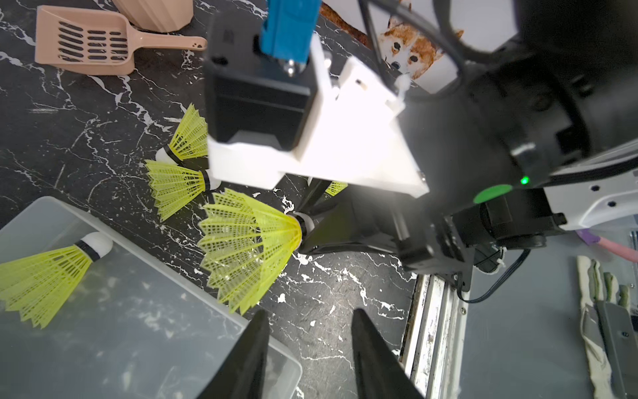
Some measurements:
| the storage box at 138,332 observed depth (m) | 0.23 |
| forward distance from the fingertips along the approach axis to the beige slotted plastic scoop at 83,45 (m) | 0.29 |
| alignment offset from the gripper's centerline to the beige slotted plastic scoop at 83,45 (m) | left 0.31; up 0.12 |
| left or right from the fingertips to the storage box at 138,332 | left |
